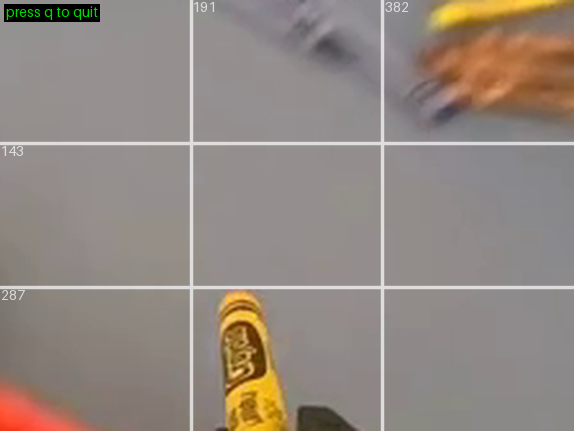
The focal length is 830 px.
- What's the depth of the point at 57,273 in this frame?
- It's roughly 275 millimeters from the lens.
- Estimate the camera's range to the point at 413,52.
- That's 332 millimeters.
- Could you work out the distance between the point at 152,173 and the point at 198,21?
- approx 68 millimeters
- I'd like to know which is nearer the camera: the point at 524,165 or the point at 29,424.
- That's the point at 29,424.
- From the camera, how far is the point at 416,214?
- Looks like 302 millimeters.
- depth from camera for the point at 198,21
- About 327 millimeters.
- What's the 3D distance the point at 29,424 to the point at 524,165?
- Somewhere around 201 millimeters.
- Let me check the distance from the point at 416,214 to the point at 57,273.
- My estimate is 126 millimeters.
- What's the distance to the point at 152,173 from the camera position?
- Close to 296 millimeters.
